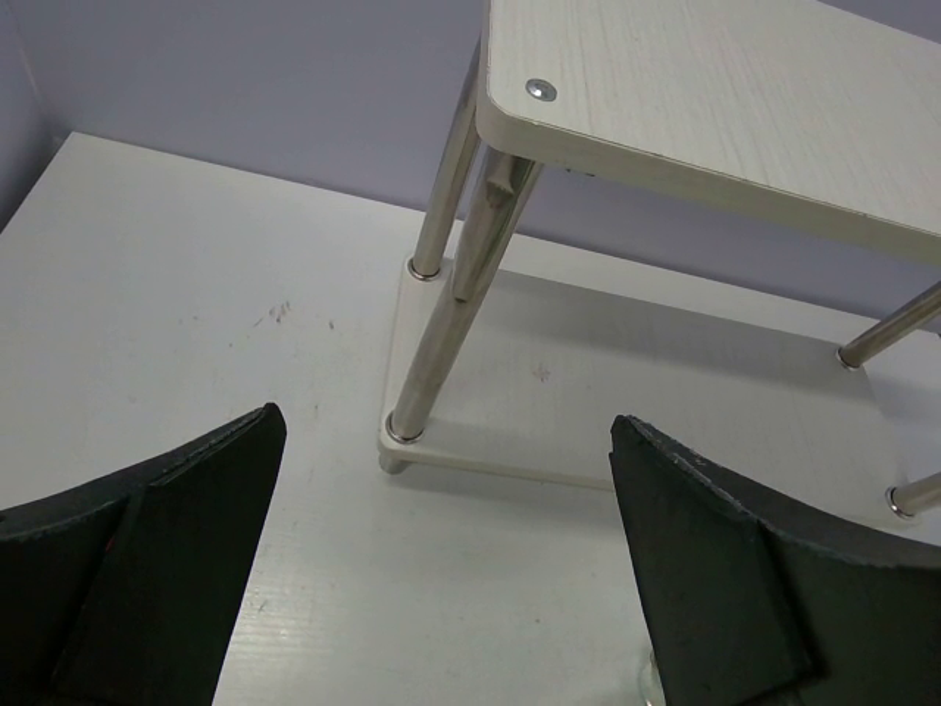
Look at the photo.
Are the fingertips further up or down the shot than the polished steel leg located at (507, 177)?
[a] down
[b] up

a

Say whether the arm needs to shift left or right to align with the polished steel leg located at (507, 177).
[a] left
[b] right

b

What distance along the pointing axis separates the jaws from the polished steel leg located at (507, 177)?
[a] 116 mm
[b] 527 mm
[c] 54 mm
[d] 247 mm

a

